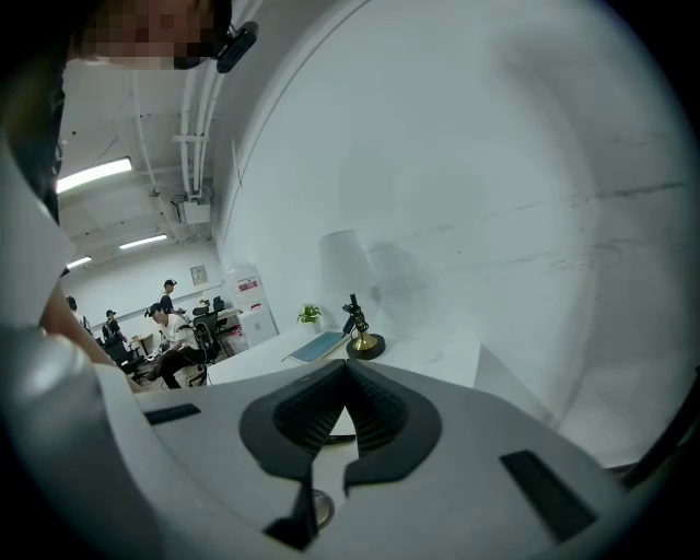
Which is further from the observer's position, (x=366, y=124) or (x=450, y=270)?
(x=366, y=124)

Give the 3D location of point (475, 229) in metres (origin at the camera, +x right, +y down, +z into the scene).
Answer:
(0.294, -0.115, 0.327)

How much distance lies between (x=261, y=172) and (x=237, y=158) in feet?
2.995

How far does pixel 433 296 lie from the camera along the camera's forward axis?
0.439 metres

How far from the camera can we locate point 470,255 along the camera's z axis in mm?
349

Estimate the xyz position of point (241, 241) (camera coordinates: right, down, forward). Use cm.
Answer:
(-134.3, -45.3, 180.1)

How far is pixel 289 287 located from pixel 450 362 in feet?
3.311

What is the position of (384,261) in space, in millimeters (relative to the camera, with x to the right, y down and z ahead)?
(111, -52, 528)

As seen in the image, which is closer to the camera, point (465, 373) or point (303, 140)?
point (465, 373)

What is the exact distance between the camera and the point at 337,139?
0.520 m

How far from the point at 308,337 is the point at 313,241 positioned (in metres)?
0.469

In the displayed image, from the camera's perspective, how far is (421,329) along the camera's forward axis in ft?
1.600

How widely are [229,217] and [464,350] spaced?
2.948 metres

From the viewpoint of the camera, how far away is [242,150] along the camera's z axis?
127.7cm

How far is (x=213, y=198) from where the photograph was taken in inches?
111.85

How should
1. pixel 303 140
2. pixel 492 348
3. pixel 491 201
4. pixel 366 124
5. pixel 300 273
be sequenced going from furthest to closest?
pixel 300 273
pixel 303 140
pixel 366 124
pixel 492 348
pixel 491 201

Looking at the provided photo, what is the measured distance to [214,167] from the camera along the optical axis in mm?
2354

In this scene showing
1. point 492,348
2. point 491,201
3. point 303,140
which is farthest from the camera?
point 303,140

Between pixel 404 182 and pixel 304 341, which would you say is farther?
pixel 304 341

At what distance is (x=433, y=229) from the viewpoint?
1.301 ft

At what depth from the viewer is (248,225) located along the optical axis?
1.457m

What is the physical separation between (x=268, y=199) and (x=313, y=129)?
1.994 ft

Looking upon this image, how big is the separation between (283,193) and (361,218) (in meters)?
0.603
